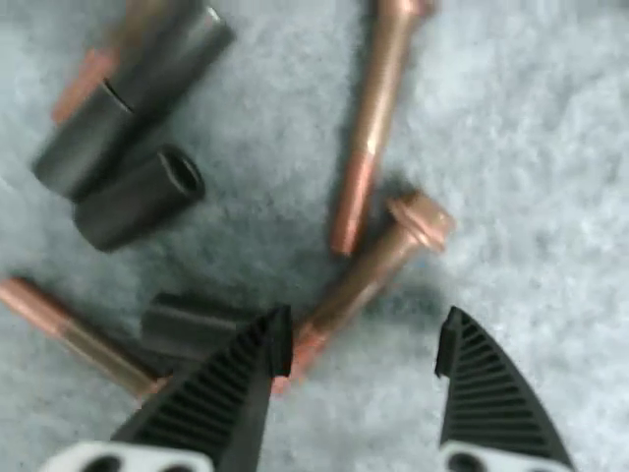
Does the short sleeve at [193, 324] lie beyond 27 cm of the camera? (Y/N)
N.

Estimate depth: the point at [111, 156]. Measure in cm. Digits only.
12.4

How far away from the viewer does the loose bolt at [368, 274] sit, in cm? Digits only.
11.8

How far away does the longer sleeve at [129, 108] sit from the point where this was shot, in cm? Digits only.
11.8

